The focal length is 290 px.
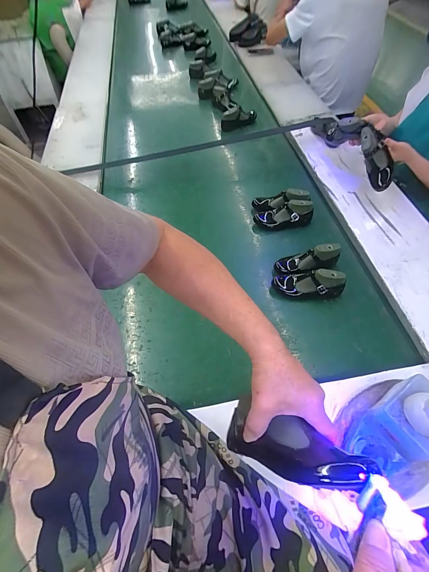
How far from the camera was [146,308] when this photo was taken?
0.855 meters

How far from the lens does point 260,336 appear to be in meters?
0.360

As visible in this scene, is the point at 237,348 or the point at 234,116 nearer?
the point at 237,348

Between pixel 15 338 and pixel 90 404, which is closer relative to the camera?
pixel 15 338

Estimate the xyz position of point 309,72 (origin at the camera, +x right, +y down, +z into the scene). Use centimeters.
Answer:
(54.5, -122.6, 163.5)

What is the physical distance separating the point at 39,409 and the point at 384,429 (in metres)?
0.581

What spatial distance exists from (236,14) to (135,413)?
2.864 meters

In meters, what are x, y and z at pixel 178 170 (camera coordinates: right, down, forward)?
(-0.152, -0.495, 1.217)

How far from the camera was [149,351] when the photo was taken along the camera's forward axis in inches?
30.38

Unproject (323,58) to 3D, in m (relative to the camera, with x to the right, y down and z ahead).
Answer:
(0.575, -1.196, 1.498)

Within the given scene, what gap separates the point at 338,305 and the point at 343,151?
0.762 meters

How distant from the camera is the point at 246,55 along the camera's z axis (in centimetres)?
212.9

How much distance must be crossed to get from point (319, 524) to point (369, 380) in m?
0.308

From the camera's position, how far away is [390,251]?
2.858 ft

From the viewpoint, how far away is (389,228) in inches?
36.69

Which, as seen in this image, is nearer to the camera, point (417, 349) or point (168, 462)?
point (168, 462)

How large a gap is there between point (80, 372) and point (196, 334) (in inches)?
22.52

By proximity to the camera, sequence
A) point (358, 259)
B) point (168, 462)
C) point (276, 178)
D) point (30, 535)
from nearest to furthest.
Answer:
point (30, 535) < point (168, 462) < point (358, 259) < point (276, 178)

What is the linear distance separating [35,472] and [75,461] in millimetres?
35

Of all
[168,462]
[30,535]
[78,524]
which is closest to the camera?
[30,535]

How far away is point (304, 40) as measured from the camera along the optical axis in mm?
1489

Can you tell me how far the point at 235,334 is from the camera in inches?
14.69

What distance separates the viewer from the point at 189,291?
0.388 meters
